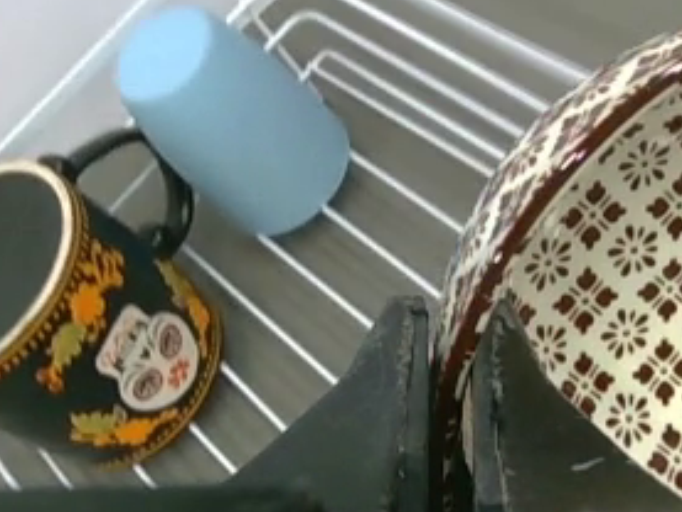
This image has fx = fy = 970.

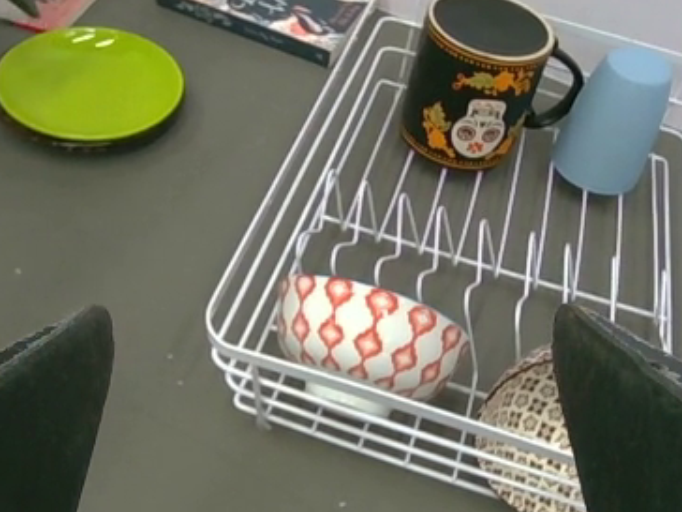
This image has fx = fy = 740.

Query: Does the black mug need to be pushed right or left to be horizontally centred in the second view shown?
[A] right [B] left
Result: [B] left
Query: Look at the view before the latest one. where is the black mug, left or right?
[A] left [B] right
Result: [A] left
